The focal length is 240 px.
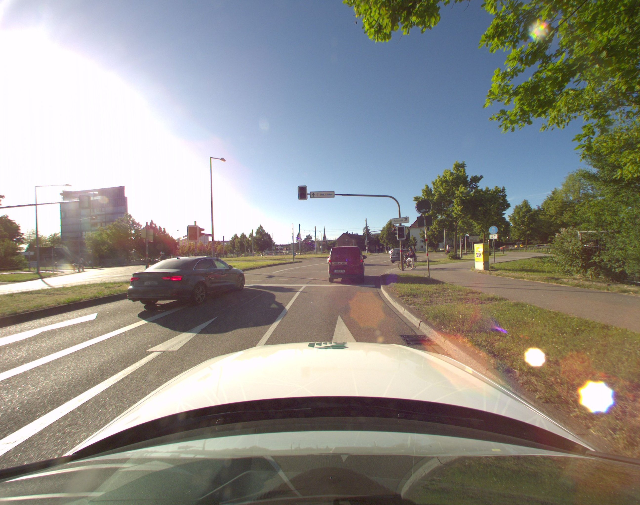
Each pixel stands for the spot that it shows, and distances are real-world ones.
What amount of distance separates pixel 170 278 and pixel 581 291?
11.1 meters

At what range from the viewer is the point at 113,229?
199ft

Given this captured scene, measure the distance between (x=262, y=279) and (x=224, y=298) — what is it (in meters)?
5.46

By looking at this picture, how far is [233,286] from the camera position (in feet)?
29.7

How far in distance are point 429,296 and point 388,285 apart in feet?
7.74

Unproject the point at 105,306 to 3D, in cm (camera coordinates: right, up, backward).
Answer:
(-639, -160, -700)

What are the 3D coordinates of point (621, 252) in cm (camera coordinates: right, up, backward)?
(967, -4, -781)

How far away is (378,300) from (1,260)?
7829 centimetres

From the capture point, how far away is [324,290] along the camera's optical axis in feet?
30.4

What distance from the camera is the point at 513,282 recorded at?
8.89 metres

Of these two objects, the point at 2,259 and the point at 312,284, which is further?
the point at 2,259

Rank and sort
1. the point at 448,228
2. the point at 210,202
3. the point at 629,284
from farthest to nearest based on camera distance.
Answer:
the point at 448,228, the point at 210,202, the point at 629,284

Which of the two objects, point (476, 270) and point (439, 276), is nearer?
point (439, 276)

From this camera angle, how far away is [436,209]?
2491 cm

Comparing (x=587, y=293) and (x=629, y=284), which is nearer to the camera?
(x=587, y=293)

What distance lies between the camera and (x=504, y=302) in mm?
5593

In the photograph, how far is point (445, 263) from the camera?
20161 millimetres

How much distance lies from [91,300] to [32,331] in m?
2.84

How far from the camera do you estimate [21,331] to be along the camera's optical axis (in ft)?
15.5

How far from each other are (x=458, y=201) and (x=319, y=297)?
2021cm

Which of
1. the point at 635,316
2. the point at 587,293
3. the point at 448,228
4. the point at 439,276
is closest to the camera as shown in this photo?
the point at 635,316

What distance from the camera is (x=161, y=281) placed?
5.89 meters

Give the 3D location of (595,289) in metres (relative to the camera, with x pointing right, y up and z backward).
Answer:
(7.76, -1.08, -6.85)
